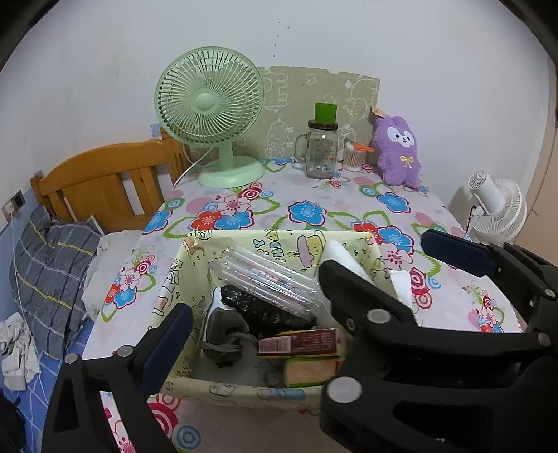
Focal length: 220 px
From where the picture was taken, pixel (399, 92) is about 20 inches away.
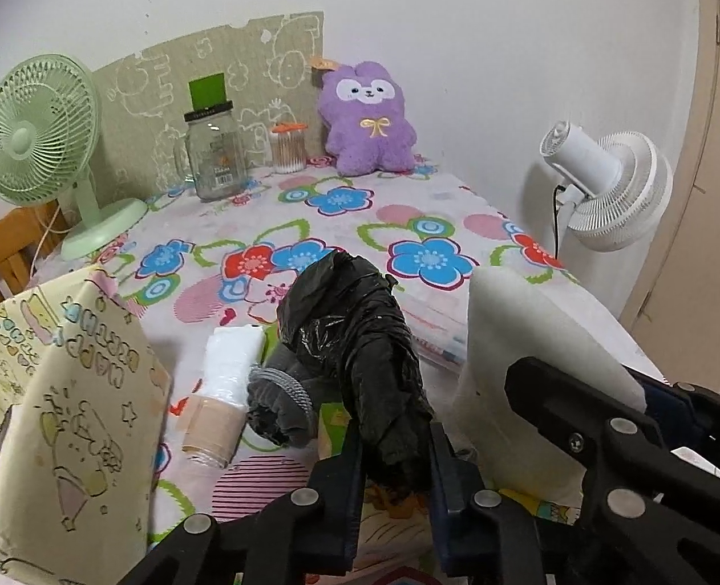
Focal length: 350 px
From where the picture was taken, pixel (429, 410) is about 4 inches away.
